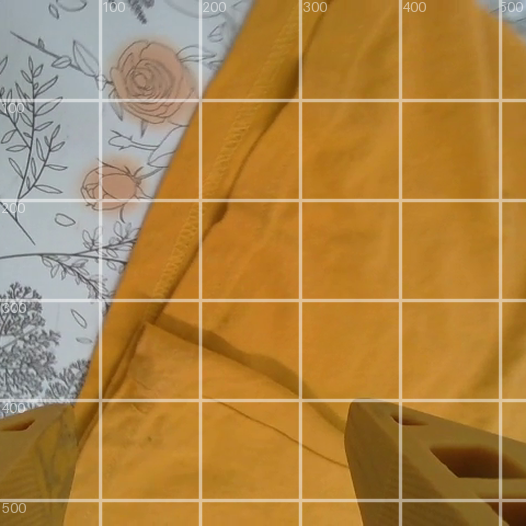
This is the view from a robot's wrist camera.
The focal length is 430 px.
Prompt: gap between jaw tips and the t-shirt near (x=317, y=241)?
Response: 0.116 metres in a straight line.

